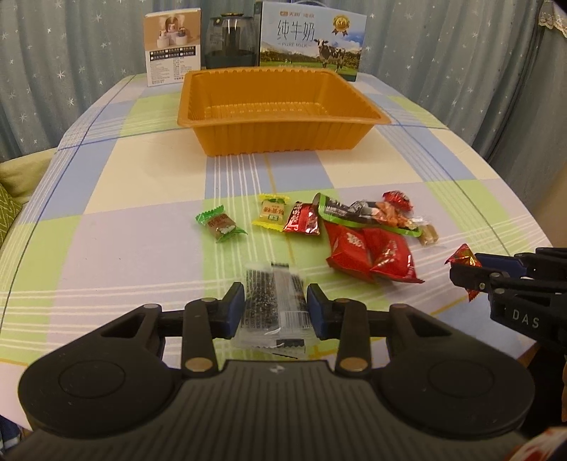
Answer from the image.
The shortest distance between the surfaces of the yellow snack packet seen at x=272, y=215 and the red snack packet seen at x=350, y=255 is 4 cm.
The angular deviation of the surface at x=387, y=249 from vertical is 57 degrees.
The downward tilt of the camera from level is 49 degrees.
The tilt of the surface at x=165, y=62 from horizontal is 88 degrees.
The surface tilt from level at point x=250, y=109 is 8 degrees.
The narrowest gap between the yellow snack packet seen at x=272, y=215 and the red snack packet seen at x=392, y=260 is 7 cm.
